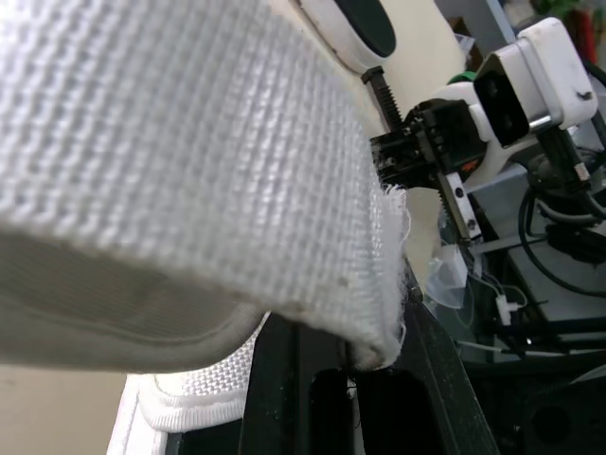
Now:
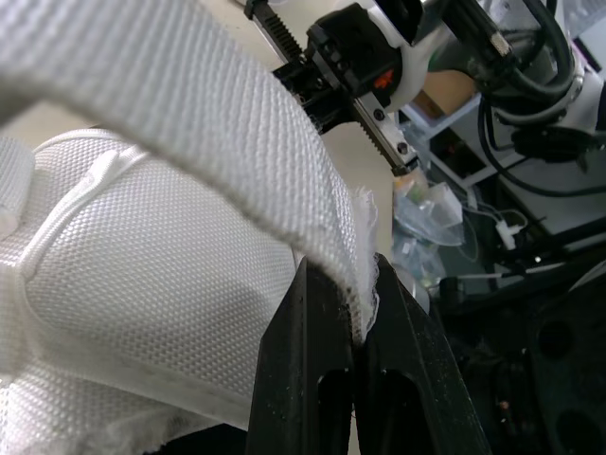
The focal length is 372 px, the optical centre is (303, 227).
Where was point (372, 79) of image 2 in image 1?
[462, 164]
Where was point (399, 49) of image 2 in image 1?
[486, 143]
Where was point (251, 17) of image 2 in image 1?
[366, 82]
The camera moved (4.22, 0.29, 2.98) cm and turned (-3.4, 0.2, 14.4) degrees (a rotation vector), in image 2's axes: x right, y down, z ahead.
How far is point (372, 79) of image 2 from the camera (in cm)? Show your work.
Match in image 1: (462, 164)
Lens distortion: small
With the camera's turn undone = (462, 164) rotated by (3.4, -0.2, -14.4) degrees = (439, 103)
Parallax in x = 439 - 372 = 67 px
Pixels from centre = 439 - 303 = 136 px
Depth = (focal length * move right - pixels from centre * move ahead) / parallax = (372 * 4.22 - 136 * 2.98) / 67 = (1569.84 - 405.28) / 67 = 1164.56 / 67 = 17.4 cm
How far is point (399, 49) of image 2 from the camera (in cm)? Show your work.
Match in image 1: (486, 143)
Lens distortion: small
With the camera's turn undone = (486, 143) rotated by (3.4, -0.2, -14.4) degrees = (458, 76)
Parallax in x = 458 - 399 = 59 px
Pixels from centre = 458 - 303 = 155 px
Depth = (focal length * move right - pixels from centre * move ahead) / parallax = (372 * 4.22 - 155 * 2.98) / 59 = (1569.84 - 461.9) / 59 = 1107.94 / 59 = 18.8 cm
